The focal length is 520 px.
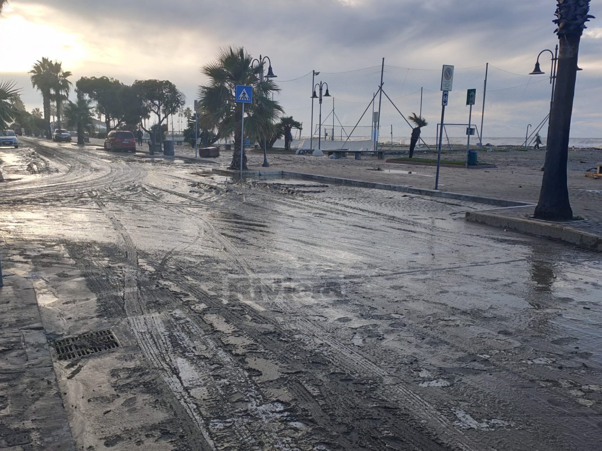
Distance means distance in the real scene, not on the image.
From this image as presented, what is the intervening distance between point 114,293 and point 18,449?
284 centimetres

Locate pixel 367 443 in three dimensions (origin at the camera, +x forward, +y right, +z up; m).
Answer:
(2.93, 0.37, -1.23)

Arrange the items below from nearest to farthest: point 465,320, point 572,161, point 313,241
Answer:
point 465,320
point 313,241
point 572,161

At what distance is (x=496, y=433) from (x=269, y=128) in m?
20.6

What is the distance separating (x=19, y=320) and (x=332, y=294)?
305cm

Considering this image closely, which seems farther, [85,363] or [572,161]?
[572,161]

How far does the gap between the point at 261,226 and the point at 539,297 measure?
5310 mm

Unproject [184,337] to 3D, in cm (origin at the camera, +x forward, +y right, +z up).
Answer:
(431, -98, -95)

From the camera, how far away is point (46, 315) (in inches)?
188

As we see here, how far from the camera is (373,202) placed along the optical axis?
13592 millimetres

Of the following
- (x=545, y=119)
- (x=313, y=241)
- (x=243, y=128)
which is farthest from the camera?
(x=545, y=119)

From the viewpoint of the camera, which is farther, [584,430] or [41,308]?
[41,308]

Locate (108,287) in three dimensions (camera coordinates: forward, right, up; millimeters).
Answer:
(5723, -2164, -693)

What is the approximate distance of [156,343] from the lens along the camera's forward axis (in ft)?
13.8

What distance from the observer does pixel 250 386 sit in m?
3.53

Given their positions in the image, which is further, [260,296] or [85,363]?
[260,296]

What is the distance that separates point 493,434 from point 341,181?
1579cm

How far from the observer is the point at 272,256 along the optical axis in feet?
24.2

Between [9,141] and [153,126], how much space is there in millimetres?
13351

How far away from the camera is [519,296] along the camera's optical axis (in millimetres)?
5760

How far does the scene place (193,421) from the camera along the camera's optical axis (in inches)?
121

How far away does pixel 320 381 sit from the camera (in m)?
3.63

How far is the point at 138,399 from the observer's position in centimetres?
333
